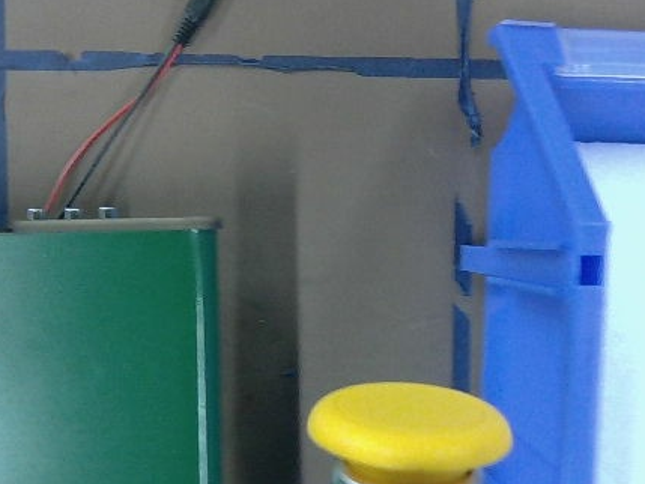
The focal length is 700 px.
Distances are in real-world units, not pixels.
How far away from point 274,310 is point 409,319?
2.87 inches

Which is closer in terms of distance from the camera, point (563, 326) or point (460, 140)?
point (563, 326)

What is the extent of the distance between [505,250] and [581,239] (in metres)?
0.063

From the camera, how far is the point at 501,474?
31.9 centimetres

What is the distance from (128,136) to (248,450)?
0.577 ft

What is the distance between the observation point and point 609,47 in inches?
12.77

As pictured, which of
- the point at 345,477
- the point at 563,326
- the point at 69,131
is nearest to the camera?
the point at 345,477

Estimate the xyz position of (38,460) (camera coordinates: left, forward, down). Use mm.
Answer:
(120, 292, 93)

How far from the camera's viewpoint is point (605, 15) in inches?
14.99

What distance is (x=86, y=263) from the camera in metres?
0.293

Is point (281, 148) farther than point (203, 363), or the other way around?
point (281, 148)

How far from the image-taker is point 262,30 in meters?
0.367

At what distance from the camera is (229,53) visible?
36.6cm

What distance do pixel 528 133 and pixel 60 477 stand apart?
0.805 feet

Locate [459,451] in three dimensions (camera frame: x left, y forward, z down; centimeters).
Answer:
(-2.7, 13.5, 4.1)

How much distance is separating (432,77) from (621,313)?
0.514 ft

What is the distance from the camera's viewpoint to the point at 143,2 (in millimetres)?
362

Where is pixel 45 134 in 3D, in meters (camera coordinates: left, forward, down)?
(0.140, 0.359, -0.054)

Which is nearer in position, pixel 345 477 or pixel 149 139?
pixel 345 477

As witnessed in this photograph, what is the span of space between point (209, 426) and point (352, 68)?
0.641 feet

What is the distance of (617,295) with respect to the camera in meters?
0.354

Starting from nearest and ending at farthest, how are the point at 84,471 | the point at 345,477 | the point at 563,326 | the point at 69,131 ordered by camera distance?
1. the point at 345,477
2. the point at 563,326
3. the point at 84,471
4. the point at 69,131

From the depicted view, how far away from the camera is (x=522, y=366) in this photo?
0.301 meters
